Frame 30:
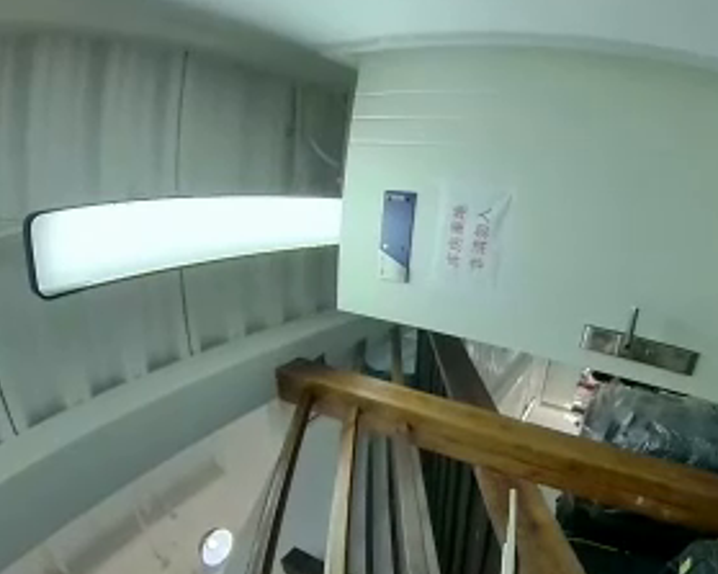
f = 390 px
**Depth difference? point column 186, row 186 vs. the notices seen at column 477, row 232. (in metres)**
That's about 0.44 m.

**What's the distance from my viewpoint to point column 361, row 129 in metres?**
It's 1.38 m away.

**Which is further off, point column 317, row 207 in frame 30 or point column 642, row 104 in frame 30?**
Point column 317, row 207 in frame 30 sits farther back.

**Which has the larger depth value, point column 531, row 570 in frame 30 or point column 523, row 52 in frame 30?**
That's point column 523, row 52 in frame 30.

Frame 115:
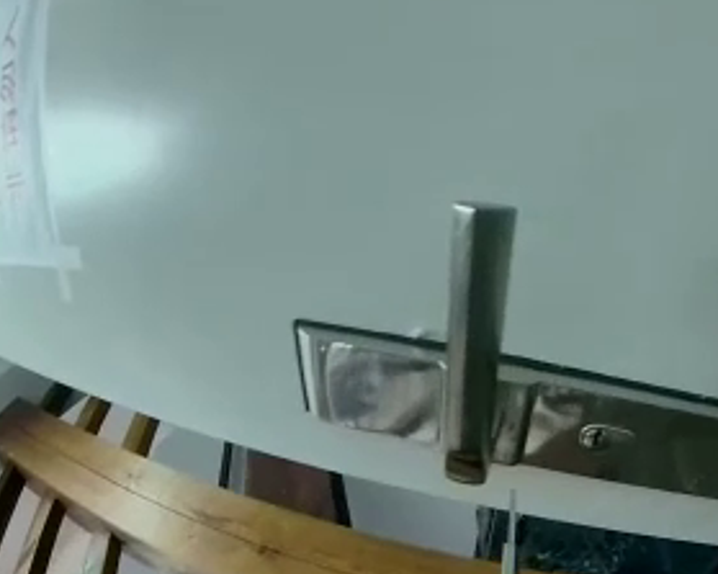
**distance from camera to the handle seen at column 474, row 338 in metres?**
Depth: 0.14 m.

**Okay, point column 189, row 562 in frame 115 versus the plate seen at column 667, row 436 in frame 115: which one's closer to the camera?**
The plate seen at column 667, row 436 in frame 115 is the nearer one.

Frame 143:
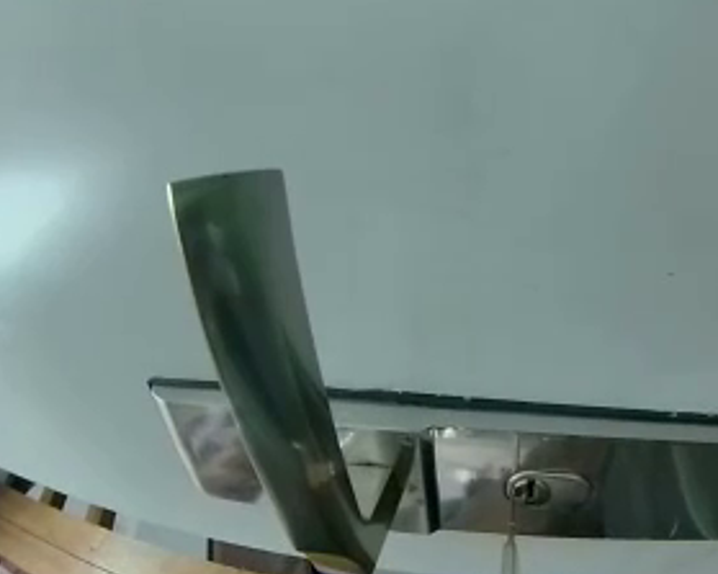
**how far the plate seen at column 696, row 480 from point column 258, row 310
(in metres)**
Straight line: 0.18 m.

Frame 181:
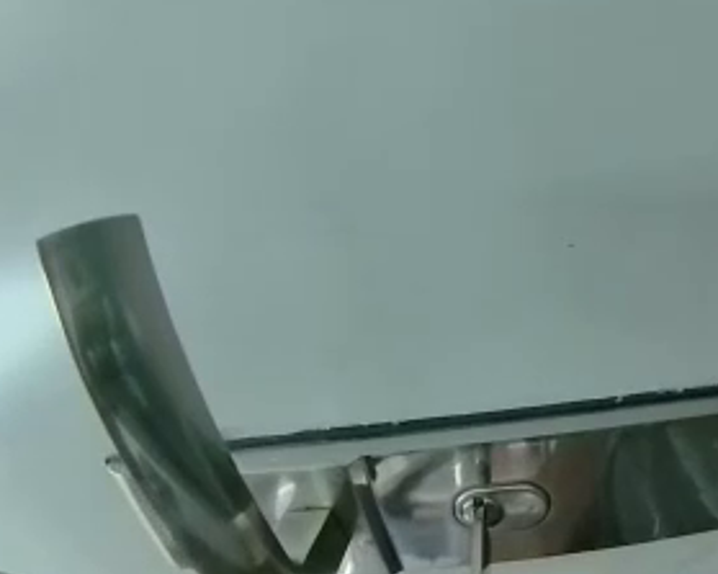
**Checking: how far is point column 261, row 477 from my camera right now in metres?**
The camera is 0.16 m from point column 261, row 477.

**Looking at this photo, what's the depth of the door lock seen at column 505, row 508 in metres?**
The camera is 0.12 m from the door lock seen at column 505, row 508.

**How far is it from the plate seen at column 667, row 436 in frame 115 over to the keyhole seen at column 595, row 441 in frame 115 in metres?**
Around 0.05 m.

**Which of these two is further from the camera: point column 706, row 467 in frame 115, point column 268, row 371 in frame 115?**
The farther one is point column 268, row 371 in frame 115.

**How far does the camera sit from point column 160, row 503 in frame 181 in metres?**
Roughly 0.10 m from the viewpoint.

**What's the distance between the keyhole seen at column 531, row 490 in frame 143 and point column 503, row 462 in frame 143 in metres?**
Roughly 0.02 m.

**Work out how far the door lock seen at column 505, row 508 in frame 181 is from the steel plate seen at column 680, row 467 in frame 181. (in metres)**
The distance is about 0.07 m.

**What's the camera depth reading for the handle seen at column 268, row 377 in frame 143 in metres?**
0.10 m, roughly.

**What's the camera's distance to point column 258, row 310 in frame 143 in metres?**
0.09 m or so.

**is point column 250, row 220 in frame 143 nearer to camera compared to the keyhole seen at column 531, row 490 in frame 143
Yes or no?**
yes

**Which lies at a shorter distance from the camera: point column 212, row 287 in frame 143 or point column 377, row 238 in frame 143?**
Point column 212, row 287 in frame 143 is closest.

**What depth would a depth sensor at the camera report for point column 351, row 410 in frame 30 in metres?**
The depth is 1.48 m.

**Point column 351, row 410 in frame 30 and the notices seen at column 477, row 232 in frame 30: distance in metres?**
That's roughly 0.81 m.

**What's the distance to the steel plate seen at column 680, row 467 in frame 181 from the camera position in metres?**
Depth: 0.10 m.

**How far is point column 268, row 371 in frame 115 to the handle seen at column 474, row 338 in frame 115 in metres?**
Roughly 0.19 m.

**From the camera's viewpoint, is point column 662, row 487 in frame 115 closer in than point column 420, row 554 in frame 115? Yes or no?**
yes

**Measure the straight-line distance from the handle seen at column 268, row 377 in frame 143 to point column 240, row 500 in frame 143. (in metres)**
It's about 0.16 m.

